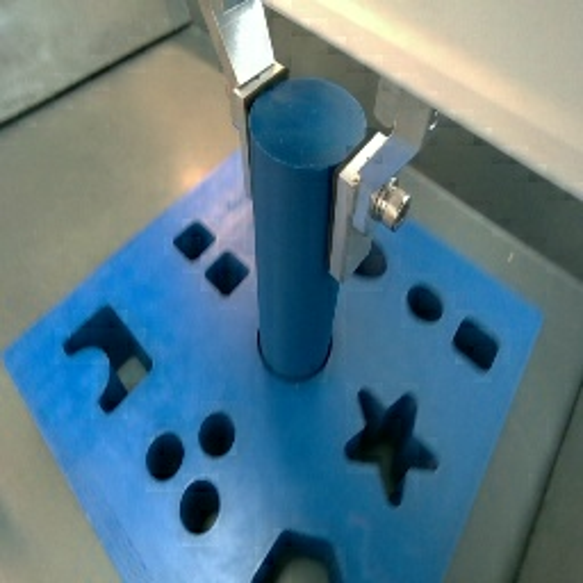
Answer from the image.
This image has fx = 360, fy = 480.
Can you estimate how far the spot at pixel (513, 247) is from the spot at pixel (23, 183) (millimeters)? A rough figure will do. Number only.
454
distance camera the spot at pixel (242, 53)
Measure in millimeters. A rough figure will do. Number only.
117
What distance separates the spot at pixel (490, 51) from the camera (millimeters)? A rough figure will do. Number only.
69
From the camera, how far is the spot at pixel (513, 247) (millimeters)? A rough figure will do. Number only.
309
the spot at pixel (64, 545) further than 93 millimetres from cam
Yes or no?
Yes
